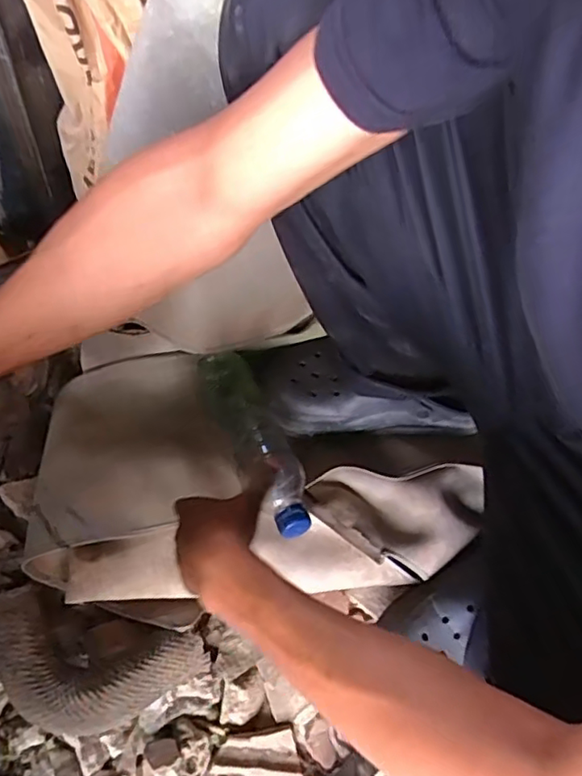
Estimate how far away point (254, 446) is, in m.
0.578
